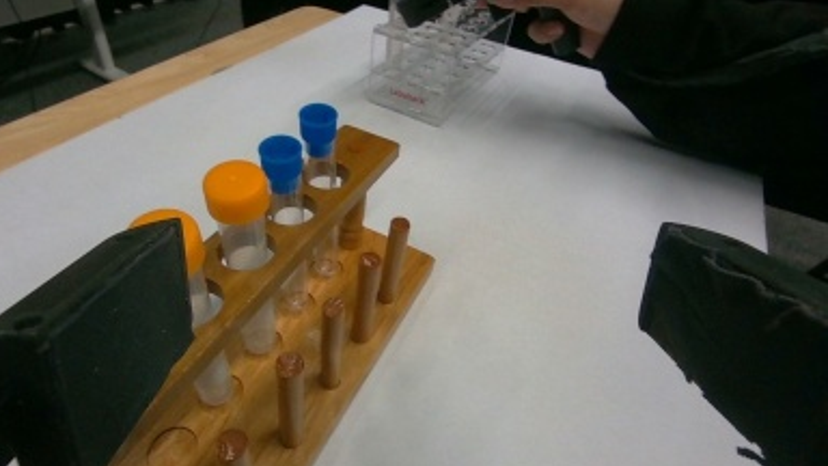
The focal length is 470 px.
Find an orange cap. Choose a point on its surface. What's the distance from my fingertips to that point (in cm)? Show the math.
Where the fingertips would meet: at (410, 251), depth ≈ 11.4 cm
Orange cap: at (236, 186), depth ≈ 15.0 cm
Ahead = object depth - fingertip depth = 15.0 - 11.4 = 3.6 cm
Right of the fingertips ≈ -5.3 cm
Down from the fingertips ≈ -1.8 cm
Total distance = sqrt(ahead^2 + right^2 + down^2) = sqrt(3.6^2 + (-5.3)^2 + (-1.8)^2) = 6.7 cm
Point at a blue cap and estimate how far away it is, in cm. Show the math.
Pixel: (281, 147)
Opposite edges: (278, 134), (285, 192)
Span in pixels = sqrt((285 - 278)^2 + (192 - 134)^2) = 58 px
True span ≈ 2.2 cm
Distance from the camera = focal length * true span / span in pixels = 470 * 2.2 / 58 = 17.8 cm
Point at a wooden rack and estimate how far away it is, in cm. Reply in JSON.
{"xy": [169, 447], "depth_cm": 19.3}
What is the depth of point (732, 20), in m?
0.337
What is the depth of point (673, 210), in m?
0.366
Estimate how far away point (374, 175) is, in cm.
23.4
